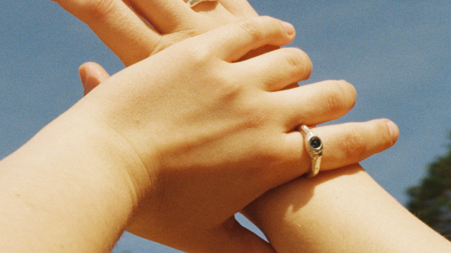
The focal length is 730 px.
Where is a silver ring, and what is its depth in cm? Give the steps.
Position in the image: (312, 149)
Edge pixels: (305, 125), (317, 173)
Size in the image = √((317 − 305)² + (173 − 125)²) = 49 px
Physical size ≈ 2.1 cm
Depth = focal length × physical size / size in the image = 730 × 2.1 / 49 = 31.3 cm
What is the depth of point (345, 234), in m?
0.293
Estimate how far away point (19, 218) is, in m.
0.228
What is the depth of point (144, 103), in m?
0.286
